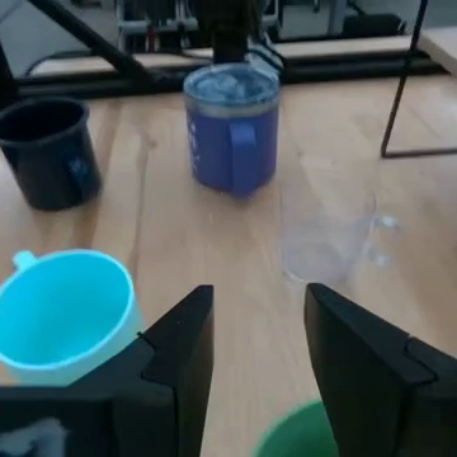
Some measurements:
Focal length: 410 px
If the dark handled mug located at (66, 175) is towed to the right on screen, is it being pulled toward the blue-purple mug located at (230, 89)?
Yes
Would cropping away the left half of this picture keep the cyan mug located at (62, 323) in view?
No
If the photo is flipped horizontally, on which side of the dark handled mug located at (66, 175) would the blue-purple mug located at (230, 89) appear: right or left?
Left
